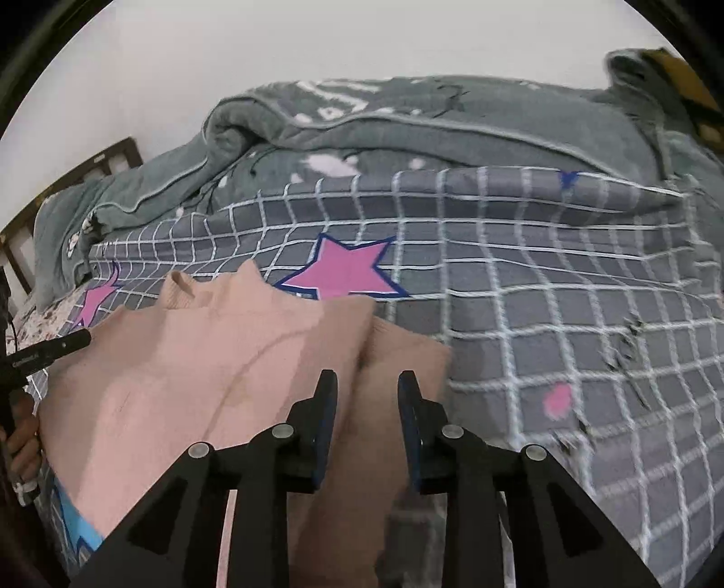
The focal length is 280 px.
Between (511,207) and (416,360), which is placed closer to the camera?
(416,360)

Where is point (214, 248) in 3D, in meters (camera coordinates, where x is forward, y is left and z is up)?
(0.339, 0.212, 0.082)

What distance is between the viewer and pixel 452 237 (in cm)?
26.1

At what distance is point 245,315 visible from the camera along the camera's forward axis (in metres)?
0.22

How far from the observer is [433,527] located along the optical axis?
0.10 m

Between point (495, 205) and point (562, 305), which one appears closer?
point (562, 305)

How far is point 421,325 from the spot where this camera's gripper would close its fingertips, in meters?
0.08

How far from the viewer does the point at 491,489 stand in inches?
2.11

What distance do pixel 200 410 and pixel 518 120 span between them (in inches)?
15.98

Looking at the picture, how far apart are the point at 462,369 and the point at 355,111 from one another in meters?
0.35

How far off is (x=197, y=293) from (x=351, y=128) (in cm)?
25.8

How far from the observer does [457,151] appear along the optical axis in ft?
0.81

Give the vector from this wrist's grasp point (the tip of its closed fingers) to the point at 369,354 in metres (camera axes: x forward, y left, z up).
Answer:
(0.034, 0.000, 0.009)

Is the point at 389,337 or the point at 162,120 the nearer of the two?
the point at 389,337

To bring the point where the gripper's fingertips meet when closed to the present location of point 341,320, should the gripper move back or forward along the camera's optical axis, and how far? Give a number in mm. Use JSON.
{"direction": "forward", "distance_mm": 59}

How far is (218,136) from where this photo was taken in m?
0.32

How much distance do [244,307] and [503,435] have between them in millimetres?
217

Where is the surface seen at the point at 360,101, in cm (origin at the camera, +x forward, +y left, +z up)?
(33.6, 1.0, 31.2)

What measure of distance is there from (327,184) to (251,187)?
11.1cm

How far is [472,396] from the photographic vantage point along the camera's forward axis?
14.7 centimetres

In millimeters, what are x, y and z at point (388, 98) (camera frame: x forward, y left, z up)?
(312, -30, 295)

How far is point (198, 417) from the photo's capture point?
0.504ft

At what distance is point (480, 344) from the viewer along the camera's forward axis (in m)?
0.17

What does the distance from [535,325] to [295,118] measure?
0.37 m

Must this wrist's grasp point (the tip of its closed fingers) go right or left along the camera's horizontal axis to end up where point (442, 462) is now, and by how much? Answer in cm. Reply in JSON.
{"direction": "right", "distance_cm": 2.0}

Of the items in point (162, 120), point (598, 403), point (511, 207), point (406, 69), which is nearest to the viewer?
point (598, 403)

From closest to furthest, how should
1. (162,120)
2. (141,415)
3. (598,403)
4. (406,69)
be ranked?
(598,403)
(141,415)
(406,69)
(162,120)
